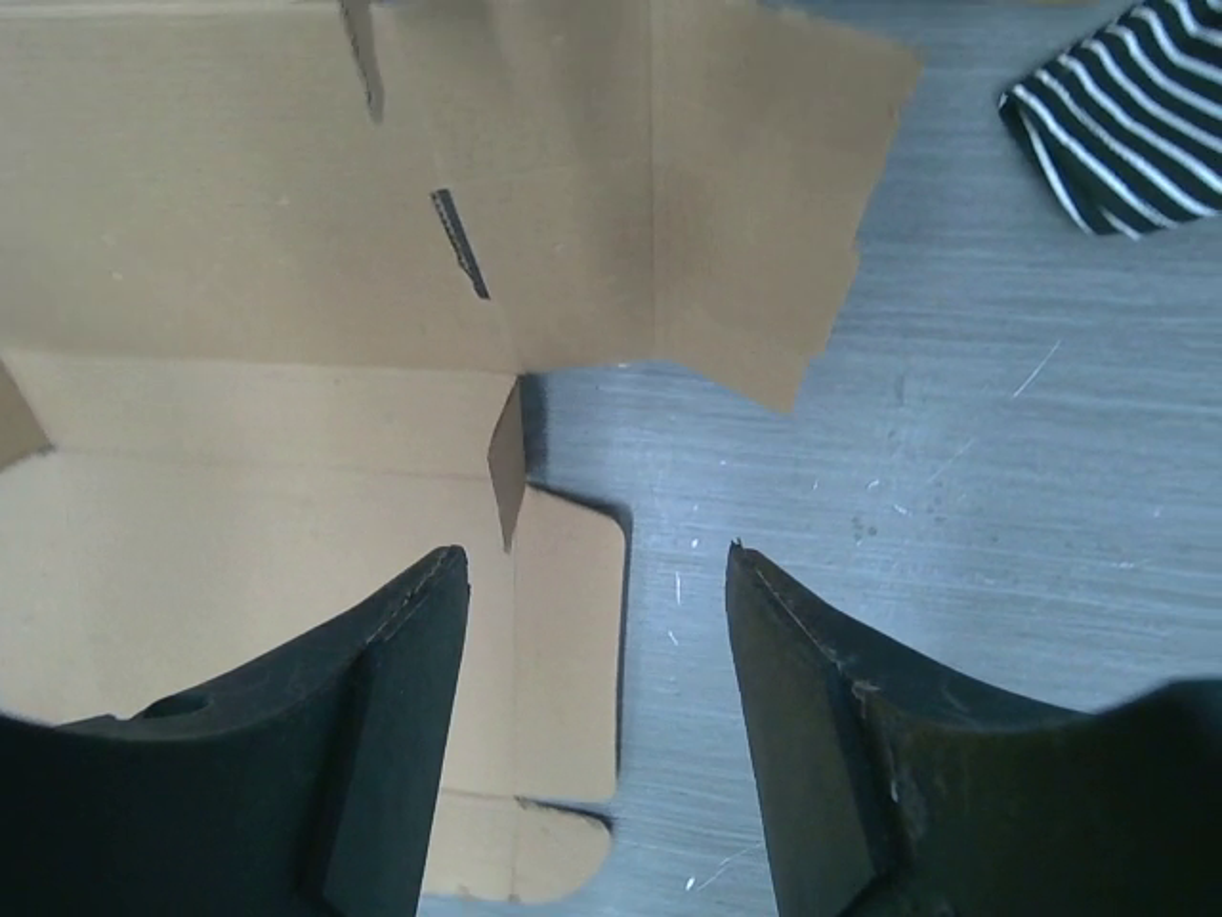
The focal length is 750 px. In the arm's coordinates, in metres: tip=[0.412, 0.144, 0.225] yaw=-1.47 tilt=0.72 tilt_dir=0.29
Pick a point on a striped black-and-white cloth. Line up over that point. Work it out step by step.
Striped black-and-white cloth: pixel (1117, 119)
Spot straight below the gripper: (667, 431)
Error right in the image ~ 0.170 m
Error up in the image ~ 0.125 m
Image right, in the arm's axes = (cos(yaw), sin(yaw)) = (cos(-1.47), sin(-1.47)) = (0.101, -0.995)
Image up, in the arm's axes = (-sin(yaw), cos(yaw)) = (0.995, 0.101)
Move = error right * image right + error up * image up = 0.170 * (0.101, -0.995) + 0.125 * (0.995, 0.101) = (0.142, -0.157) m
New position = tip + move = (0.412, 0.144) + (0.142, -0.157) = (0.554, -0.013) m
Length of the move = sqrt(0.142**2 + (-0.157)**2) = 0.212 m
Lined up to begin with (within 0.02 m)? 0.212 >= 0.02, so no
